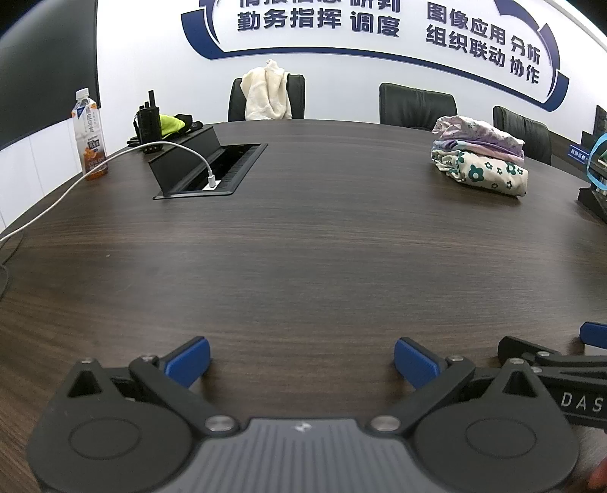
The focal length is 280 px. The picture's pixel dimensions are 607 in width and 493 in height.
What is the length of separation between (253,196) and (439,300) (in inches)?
9.60

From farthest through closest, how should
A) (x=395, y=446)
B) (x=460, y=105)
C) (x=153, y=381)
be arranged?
(x=460, y=105) → (x=153, y=381) → (x=395, y=446)

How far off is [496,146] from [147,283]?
0.552m

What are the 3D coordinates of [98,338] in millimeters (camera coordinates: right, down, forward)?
(-145, 46, 157)

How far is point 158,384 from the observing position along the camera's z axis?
0.075 meters

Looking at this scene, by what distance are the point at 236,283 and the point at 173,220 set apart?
142mm

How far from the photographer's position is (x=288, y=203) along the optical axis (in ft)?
1.038

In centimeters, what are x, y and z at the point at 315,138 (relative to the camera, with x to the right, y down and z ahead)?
(2.8, -32.1, 61.7)

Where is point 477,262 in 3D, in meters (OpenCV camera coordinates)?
(0.165, -0.010, 0.232)

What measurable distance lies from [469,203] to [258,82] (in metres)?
1.656

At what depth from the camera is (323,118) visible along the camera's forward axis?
2.306 meters

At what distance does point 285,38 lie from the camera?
1848 mm

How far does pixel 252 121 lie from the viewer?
89.2 centimetres

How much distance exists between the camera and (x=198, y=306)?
0.615 feet

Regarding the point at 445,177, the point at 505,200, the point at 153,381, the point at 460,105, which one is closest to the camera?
the point at 153,381

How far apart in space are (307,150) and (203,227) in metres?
0.336

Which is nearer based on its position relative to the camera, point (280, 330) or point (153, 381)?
point (153, 381)

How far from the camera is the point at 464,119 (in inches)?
14.44

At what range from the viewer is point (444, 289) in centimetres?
20.3

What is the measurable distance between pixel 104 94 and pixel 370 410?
300.5cm

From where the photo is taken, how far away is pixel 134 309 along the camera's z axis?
0.182 m

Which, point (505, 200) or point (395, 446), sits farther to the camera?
point (505, 200)

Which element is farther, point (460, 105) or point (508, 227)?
point (460, 105)
